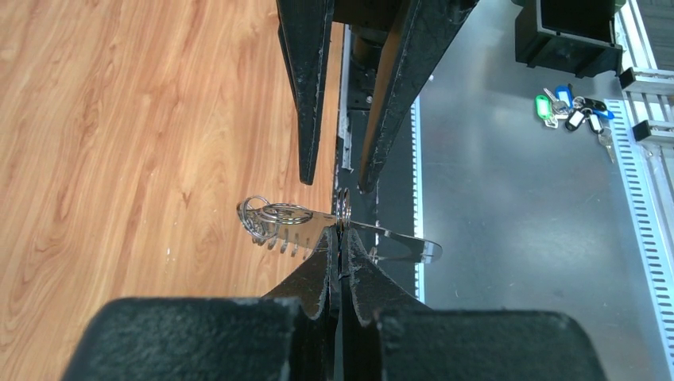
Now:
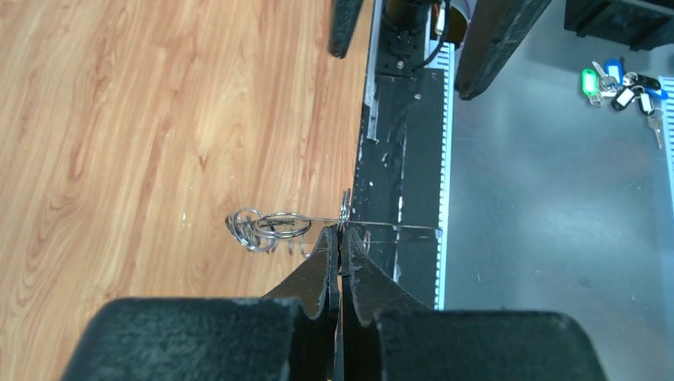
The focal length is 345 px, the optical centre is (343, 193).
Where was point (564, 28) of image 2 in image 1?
[516, 60]
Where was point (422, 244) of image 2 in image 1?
[401, 264]
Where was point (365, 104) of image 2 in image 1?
[339, 136]
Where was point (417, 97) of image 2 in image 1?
[387, 127]
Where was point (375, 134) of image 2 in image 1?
[350, 164]
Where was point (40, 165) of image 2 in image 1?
[27, 209]
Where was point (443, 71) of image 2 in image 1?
[409, 103]
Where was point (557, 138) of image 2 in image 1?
[519, 158]
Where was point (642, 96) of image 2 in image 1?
[591, 117]
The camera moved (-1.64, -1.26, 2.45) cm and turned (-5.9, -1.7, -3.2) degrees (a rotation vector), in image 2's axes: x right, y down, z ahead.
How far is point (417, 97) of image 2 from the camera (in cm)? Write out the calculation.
Same point in image 1: (387, 127)
Lens distortion: small
Without the rotation = (387, 127) rotated by (5.9, 1.7, 3.2) degrees = (403, 92)
Shift in x = 403 - 417 = -14 px
Pixels from centre = 403 - 343 = 60 px
Depth = (focal length · move right - pixels from centre · move ahead) / shift = (345 · (-1.64) - 60 · 2.45) / (-14) = (-565.8 - 147) / (-14) = -712.8 / (-14) = 50.9 cm
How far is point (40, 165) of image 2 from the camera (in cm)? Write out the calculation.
Same point in image 1: (27, 209)
Lens distortion: small
Without the rotation = (27, 209) rotated by (5.9, 1.7, 3.2) degrees = (45, 157)
Shift in y = 157 - 165 = -8 px, too small to triangulate
Estimated depth ≈ 43.7 cm
